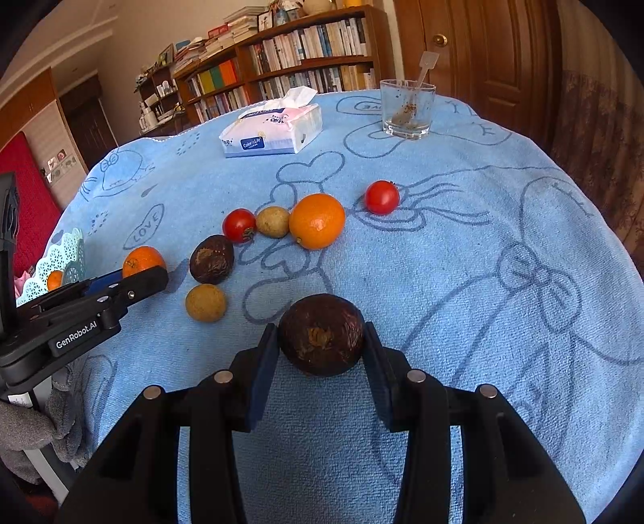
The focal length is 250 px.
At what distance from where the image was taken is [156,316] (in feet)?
0.537

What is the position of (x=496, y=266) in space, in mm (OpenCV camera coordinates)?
(121, 0, 138)

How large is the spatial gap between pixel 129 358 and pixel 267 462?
135 mm

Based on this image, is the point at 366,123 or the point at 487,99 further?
the point at 487,99

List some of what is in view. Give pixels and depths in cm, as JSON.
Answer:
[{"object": "wrinkled dark-brown fruit", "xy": [320, 334], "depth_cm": 10.3}]

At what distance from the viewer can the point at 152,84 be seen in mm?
1681

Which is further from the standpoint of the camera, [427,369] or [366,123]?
[366,123]

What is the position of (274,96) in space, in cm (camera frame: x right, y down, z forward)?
(-27.4, -102.1, 122.6)

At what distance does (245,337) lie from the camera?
0.142 m

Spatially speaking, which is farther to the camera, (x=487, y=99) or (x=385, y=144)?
(x=487, y=99)

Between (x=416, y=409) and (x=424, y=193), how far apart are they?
0.184 m

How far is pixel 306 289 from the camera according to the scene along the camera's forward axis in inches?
6.18

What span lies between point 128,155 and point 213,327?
51.8cm

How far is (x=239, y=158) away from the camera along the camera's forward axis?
31.4cm

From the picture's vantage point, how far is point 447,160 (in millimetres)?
227

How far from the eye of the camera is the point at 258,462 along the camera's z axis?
0.300 feet

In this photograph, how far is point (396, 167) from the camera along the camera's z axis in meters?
0.232

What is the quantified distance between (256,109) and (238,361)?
348mm
